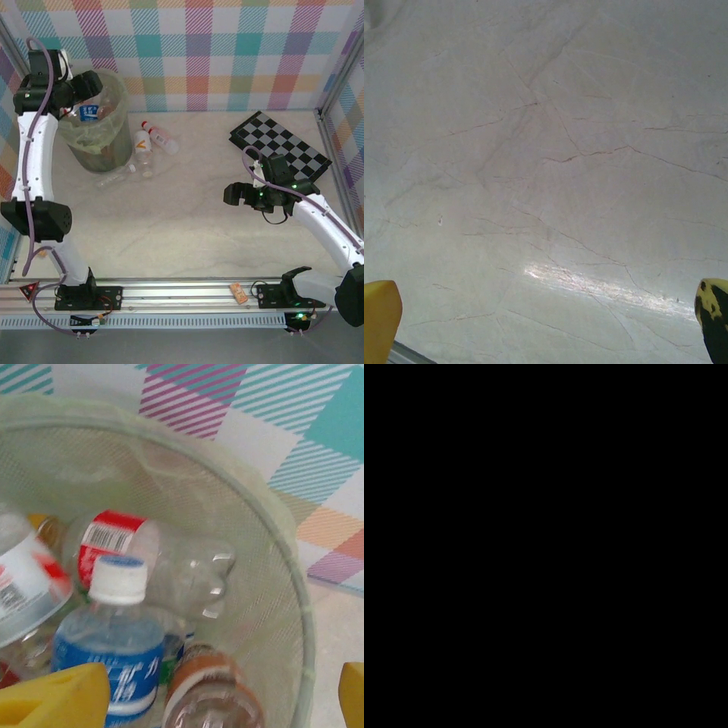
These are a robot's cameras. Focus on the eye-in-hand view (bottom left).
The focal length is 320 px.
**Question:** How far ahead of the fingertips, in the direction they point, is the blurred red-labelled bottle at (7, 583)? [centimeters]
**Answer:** 7.9 cm or so.

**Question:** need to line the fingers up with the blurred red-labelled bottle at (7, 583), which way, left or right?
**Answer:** Confirmed: left.

